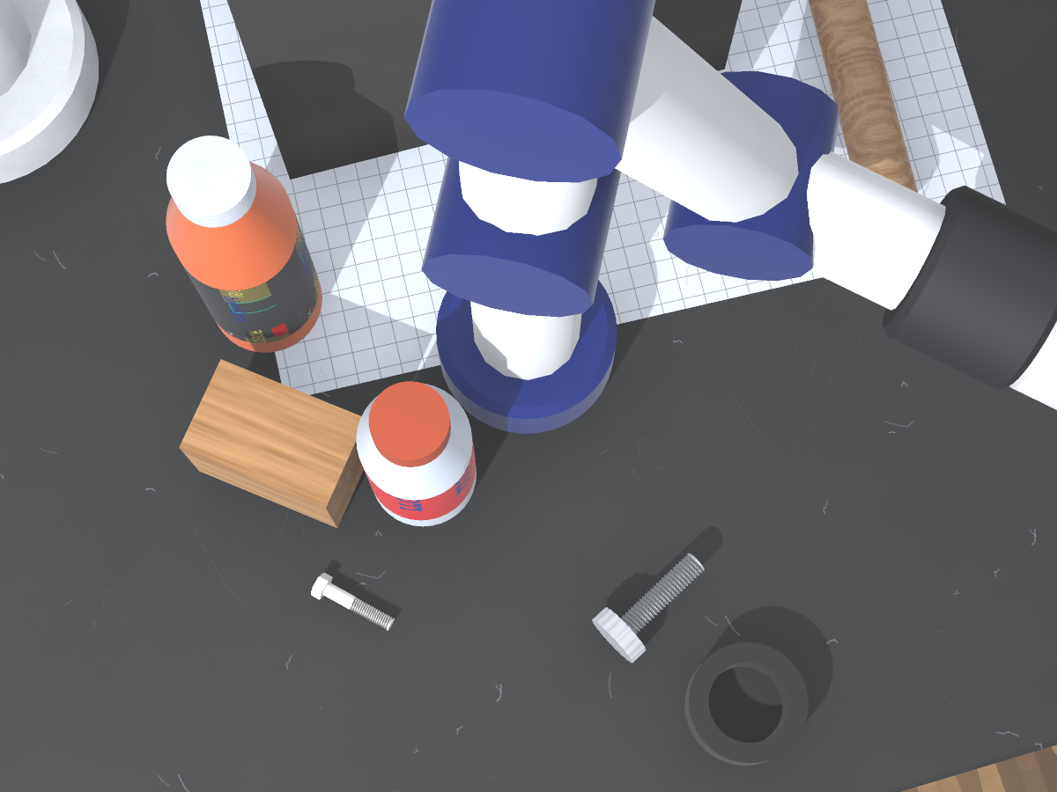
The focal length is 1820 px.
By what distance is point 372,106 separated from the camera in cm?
75.2

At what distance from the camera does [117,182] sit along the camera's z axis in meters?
0.803

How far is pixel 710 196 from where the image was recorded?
0.614 m

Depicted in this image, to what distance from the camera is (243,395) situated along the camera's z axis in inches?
28.81

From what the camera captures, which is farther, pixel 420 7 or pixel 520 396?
pixel 520 396

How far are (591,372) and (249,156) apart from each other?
187 mm

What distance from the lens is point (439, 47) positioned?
45.5cm

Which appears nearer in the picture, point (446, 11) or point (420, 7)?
point (446, 11)

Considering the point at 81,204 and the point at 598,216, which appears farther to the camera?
the point at 81,204

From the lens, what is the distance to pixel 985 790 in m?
1.399

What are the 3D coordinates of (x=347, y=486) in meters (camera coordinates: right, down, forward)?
(-0.074, 0.037, 0.749)

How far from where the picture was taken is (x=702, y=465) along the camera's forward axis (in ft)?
2.535

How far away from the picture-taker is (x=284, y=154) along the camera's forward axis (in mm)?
775

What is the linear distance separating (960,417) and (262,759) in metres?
0.326

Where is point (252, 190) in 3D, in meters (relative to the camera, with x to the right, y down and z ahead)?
(-0.098, -0.073, 0.650)

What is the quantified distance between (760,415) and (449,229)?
0.795 ft

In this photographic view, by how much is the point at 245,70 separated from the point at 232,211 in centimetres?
19.0

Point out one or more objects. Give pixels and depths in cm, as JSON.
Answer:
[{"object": "block", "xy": [276, 443], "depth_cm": 72.7}, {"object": "bolt", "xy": [645, 609], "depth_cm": 74.2}]
